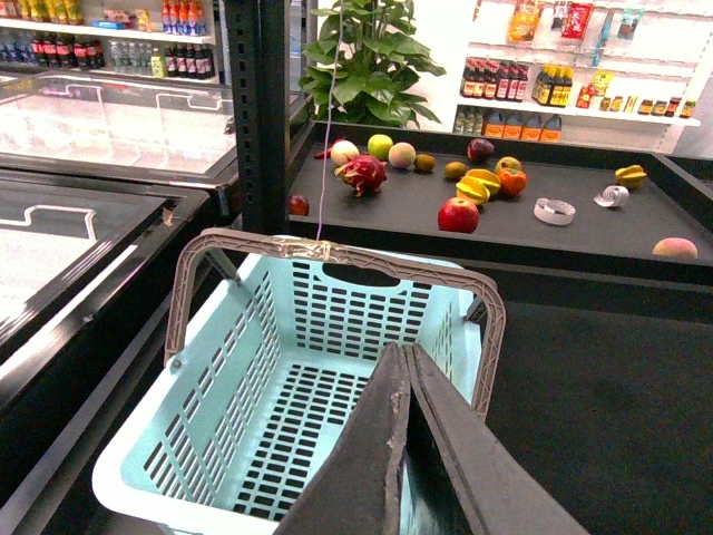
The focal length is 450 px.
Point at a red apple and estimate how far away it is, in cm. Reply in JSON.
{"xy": [459, 216], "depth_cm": 105.4}
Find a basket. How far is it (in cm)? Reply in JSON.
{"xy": [243, 415], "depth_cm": 55.9}
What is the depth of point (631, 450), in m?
0.612
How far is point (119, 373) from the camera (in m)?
0.561
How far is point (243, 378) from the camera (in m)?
0.554
